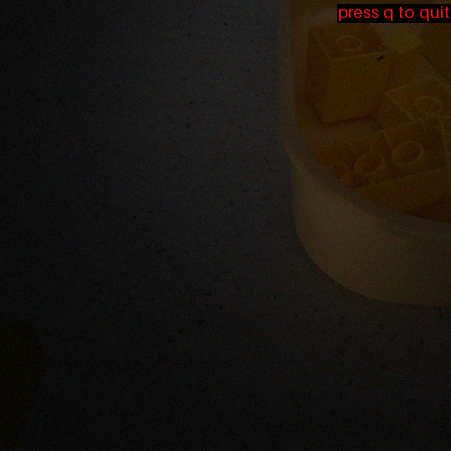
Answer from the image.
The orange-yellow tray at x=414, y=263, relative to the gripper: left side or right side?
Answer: right
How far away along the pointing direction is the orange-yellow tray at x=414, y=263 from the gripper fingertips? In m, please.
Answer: 0.048
